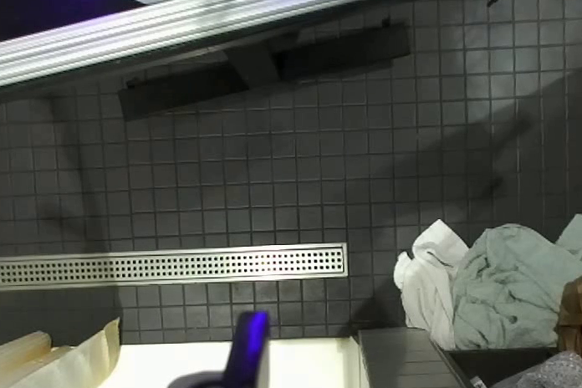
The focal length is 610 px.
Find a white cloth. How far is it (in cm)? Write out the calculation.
Position in the image: (424, 274)
Edges: (421, 328), (436, 221)
Apparent size = √((436 − 421)² + (328 − 221)²) = 108 px
Physical size ≈ 23.3 cm
Depth = focal length × physical size / apparent size = 610 × 23.3 / 108 = 131.6 cm
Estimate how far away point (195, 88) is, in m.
1.299
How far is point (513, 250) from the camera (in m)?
1.289
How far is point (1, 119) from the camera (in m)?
1.359
